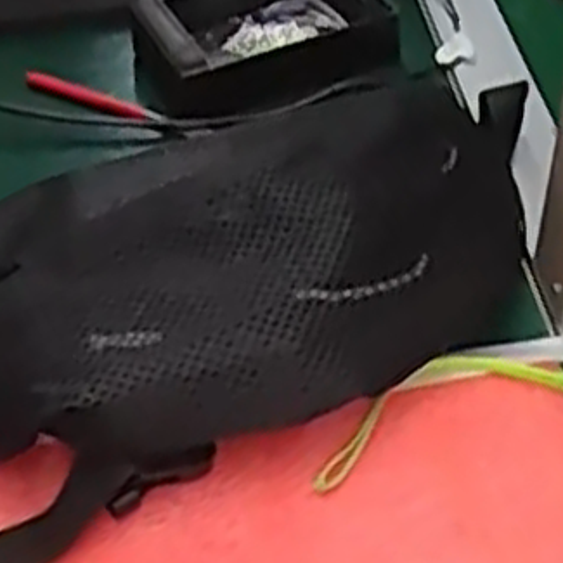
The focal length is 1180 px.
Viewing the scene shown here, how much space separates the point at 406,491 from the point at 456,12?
1.030 ft

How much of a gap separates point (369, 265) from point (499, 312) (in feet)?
0.235

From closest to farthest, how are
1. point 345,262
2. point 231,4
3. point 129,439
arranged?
point 129,439
point 345,262
point 231,4

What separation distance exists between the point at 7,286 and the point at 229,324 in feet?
0.311

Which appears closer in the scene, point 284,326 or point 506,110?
point 284,326

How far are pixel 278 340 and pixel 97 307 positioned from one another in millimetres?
78

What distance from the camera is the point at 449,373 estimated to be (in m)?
0.466

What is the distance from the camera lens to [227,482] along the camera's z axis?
0.437 m

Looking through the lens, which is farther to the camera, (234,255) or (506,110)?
(506,110)

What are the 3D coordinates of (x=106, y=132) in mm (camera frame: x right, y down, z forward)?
(-88, -75, 593)

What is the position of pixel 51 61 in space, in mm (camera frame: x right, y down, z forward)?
(-129, -123, 657)

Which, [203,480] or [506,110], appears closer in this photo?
[203,480]

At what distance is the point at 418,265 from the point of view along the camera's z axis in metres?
0.495

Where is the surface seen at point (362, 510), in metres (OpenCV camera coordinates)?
(0.029, 0.082, 0.430)

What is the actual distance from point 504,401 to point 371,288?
68 millimetres

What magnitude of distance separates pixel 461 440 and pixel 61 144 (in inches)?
10.40

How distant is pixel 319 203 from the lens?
1.503ft

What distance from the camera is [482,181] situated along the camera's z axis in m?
0.530

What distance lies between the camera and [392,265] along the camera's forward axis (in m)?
0.484

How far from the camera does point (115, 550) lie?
421mm

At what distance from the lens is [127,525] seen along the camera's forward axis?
427mm

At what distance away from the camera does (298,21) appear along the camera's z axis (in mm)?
651

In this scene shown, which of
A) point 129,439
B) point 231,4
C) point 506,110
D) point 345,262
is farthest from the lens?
point 231,4
